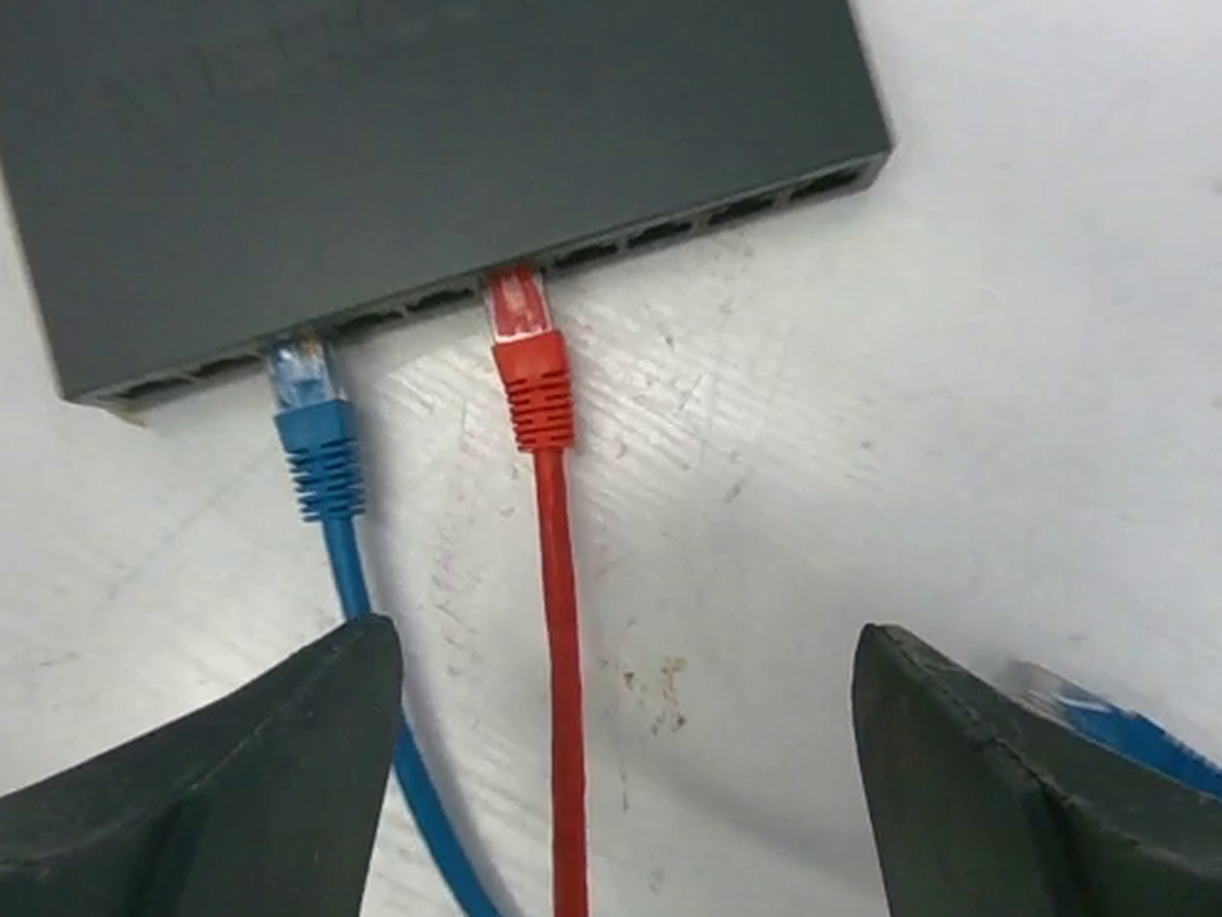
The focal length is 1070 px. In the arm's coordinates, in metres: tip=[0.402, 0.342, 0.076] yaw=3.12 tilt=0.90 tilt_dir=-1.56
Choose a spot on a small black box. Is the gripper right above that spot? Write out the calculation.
Small black box: pixel (328, 112)
Where the gripper would land: (642, 608)
Offset right in the image ≈ -0.059 m
Offset up in the image ≈ 0.095 m
Image right, in the arm's axes = (cos(yaw), sin(yaw)) = (cos(3.12), sin(3.12)) = (-1.000, 0.022)
Image up, in the arm's axes = (-sin(yaw), cos(yaw)) = (-0.022, -1.000)
Move = offset right × image right + offset up × image up = -0.059 × (-1.000, 0.022) + 0.095 × (-0.022, -1.000) = (0.057, -0.096) m
Goal = tip + move = (0.402, 0.342) + (0.057, -0.096) = (0.459, 0.246) m
Length of the move = √(0.057² + (-0.096)²) = 0.112 m
Lined up (within 0.02 m)? 0.112 ≥ 0.02, so no
